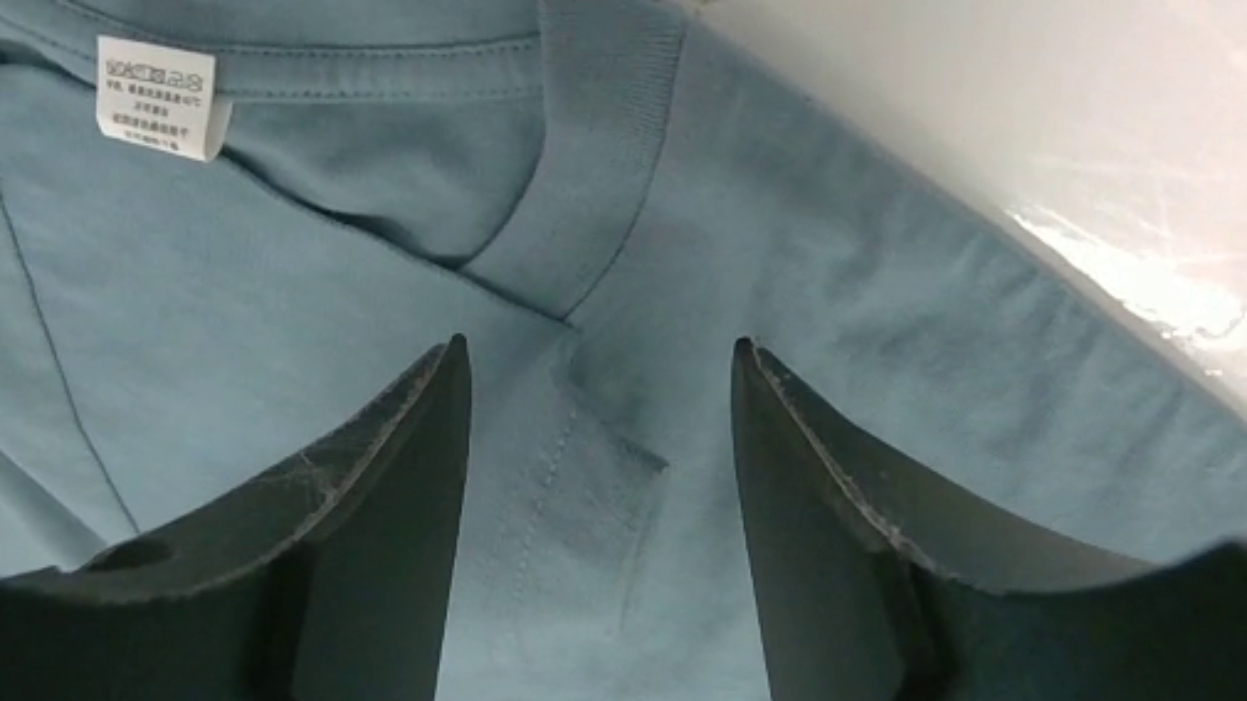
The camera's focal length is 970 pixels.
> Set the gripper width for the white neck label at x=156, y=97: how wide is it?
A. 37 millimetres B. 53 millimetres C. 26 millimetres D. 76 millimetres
C.
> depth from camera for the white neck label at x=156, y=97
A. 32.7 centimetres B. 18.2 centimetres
B.
